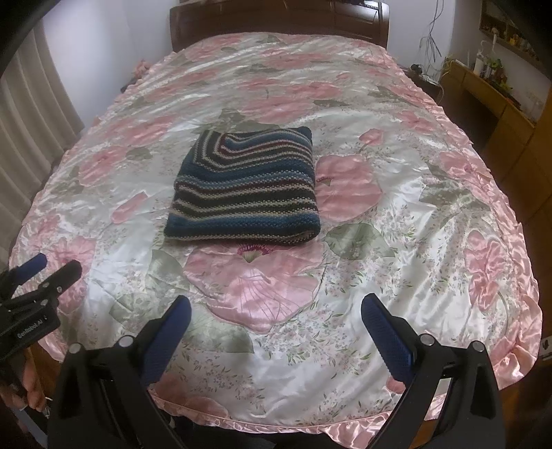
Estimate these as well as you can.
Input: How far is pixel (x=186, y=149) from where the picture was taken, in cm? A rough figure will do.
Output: 49 centimetres
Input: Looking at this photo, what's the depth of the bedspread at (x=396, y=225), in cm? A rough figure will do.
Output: 32 centimetres
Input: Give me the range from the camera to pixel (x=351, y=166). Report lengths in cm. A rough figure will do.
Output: 41 centimetres
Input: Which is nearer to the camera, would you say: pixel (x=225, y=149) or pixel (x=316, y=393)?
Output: Pixel (x=316, y=393)
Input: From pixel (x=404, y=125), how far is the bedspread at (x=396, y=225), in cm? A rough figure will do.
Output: 40 centimetres
